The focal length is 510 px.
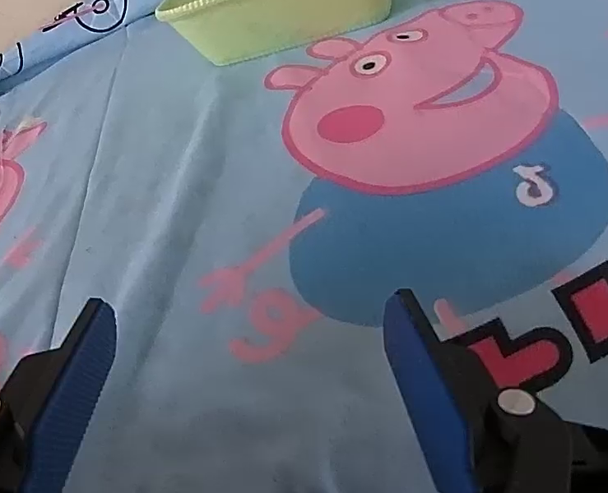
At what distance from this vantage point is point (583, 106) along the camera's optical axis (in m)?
0.189

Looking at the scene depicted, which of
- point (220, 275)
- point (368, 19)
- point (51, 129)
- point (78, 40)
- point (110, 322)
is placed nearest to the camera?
point (110, 322)

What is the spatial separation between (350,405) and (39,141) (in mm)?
325

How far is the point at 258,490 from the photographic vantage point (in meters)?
0.131

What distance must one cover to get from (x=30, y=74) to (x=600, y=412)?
639 mm

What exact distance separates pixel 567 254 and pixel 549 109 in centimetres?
7.8

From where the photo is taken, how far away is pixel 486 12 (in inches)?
10.57

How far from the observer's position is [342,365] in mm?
153

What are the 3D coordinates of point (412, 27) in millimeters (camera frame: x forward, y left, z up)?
(280, -68, 130)

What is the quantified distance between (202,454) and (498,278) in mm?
107

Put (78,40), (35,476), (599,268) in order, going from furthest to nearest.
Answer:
(78,40), (599,268), (35,476)

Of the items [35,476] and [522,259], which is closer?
[35,476]

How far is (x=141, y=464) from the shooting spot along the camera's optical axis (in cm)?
14.4

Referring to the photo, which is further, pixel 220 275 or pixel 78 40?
pixel 78 40

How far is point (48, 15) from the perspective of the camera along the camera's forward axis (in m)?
0.533

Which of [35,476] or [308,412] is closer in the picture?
[35,476]

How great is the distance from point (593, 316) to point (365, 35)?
0.224 metres

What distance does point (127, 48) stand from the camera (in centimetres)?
46.3

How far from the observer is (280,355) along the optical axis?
16.1 cm

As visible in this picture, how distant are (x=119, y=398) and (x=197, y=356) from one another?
0.031 meters

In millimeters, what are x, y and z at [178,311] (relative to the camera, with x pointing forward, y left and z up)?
(183, 46, -25)

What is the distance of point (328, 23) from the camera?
29.7 centimetres

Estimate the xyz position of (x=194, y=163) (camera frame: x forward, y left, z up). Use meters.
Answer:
(0.246, 0.054, 0.041)
